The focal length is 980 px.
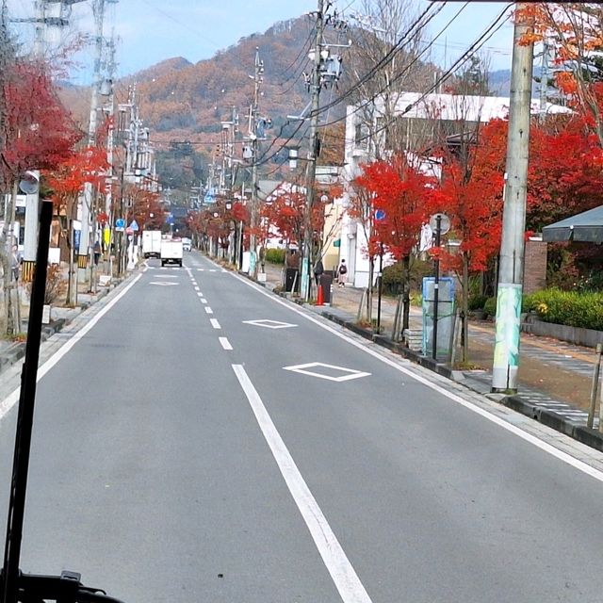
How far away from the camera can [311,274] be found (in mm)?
39094

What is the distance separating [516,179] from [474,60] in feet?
66.4

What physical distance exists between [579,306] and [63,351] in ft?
42.9

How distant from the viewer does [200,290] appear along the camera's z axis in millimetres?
41688

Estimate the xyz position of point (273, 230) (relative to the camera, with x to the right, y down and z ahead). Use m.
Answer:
(-1.90, -4.87, 66.88)

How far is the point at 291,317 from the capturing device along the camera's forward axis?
29656 millimetres

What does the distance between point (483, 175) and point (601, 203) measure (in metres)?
12.1

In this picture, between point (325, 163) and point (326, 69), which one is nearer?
point (326, 69)

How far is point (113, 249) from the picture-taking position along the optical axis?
6091 cm

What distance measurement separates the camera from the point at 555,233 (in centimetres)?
2141

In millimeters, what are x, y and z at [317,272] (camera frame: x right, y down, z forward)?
(626, -1091, 37094)

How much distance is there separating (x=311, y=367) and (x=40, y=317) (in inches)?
543

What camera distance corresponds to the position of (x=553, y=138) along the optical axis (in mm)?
27875

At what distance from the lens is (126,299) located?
3419 centimetres

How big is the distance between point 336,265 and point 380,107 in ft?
75.8

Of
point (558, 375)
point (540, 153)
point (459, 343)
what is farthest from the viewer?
point (540, 153)

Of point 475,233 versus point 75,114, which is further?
point 75,114

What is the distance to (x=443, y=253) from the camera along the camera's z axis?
18.6 metres

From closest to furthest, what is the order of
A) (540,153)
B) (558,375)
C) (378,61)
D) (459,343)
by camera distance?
(558,375), (459,343), (540,153), (378,61)

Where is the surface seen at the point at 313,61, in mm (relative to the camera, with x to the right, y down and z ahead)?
(485, -9871, 40219)

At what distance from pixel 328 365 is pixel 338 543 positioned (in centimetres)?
1109

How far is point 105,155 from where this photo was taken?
98.3 ft
